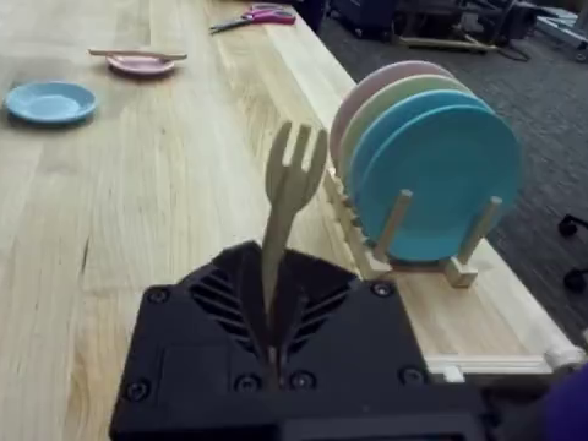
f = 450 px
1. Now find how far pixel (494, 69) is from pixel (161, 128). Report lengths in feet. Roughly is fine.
13 feet.
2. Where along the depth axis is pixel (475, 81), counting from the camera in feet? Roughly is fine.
11 feet.
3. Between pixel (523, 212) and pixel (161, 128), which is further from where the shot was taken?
Pixel (523, 212).
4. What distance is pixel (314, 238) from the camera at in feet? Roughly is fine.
1 foot.
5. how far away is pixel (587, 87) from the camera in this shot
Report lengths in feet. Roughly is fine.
12 feet.
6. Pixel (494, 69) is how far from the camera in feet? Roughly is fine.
12 feet.
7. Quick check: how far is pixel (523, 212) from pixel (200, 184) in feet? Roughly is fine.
7 feet.
